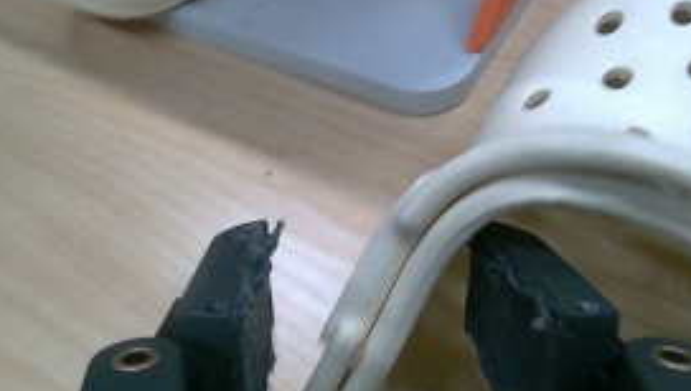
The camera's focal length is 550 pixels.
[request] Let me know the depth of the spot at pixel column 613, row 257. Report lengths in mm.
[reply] about 181 millimetres
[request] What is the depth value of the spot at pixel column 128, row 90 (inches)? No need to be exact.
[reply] about 10 inches
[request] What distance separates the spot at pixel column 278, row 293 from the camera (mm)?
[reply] about 187 millimetres
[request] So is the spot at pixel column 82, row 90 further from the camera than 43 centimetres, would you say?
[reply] no
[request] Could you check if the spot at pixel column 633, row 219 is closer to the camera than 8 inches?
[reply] yes
